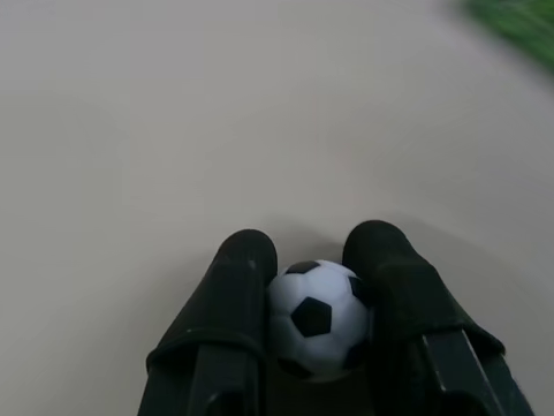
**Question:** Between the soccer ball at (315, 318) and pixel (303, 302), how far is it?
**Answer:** 0.3 cm

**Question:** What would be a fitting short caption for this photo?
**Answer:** Gripper with a miniature soccer ball

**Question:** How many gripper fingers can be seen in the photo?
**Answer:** Two gripper fingers can be seen.

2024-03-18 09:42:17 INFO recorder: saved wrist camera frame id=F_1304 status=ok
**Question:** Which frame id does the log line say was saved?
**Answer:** F_1304

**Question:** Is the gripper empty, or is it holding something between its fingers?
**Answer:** Holding something

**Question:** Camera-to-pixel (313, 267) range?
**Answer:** 8.0 cm

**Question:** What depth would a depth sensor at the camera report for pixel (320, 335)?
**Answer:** 7.2 cm

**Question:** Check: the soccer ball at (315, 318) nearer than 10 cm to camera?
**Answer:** Yes

